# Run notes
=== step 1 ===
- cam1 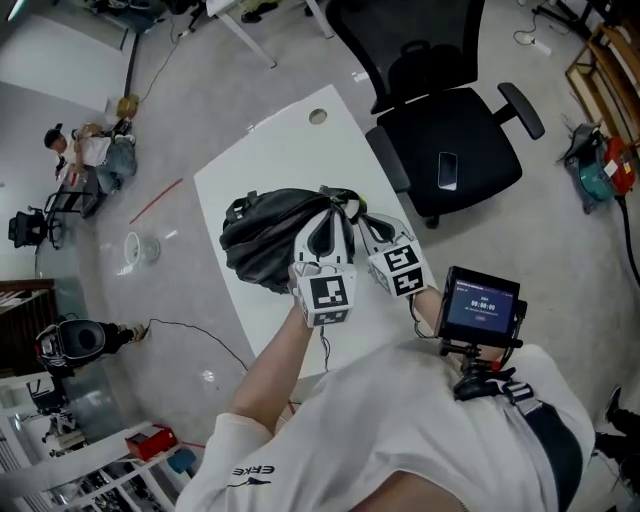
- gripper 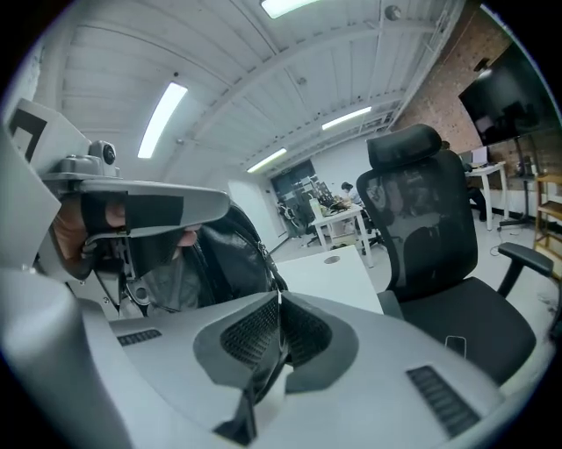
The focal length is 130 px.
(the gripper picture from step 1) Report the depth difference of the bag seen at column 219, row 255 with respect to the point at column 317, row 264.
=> Roughly -0.32 m
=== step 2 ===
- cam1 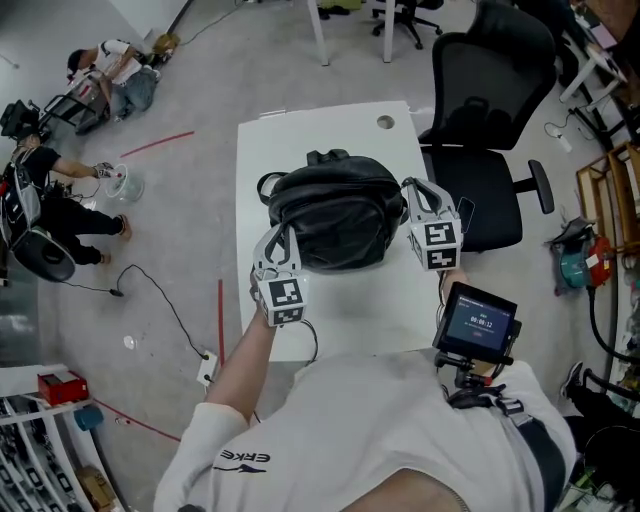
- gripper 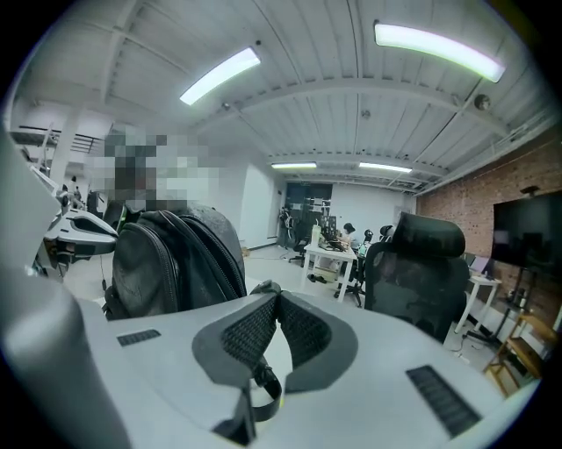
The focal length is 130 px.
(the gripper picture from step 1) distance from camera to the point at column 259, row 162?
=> Roughly 3.09 m
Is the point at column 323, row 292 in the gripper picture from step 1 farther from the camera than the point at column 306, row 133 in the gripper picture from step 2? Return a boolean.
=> False
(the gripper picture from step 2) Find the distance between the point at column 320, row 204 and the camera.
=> Roughly 4.39 m
